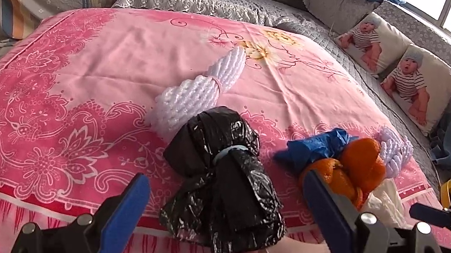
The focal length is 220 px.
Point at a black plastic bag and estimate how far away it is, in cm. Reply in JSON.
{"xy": [226, 206], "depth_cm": 12.9}
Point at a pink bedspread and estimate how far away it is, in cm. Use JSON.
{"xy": [52, 135], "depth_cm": 15.7}
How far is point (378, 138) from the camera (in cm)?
27.3
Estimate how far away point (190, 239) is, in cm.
11.7
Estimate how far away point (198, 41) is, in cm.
36.4
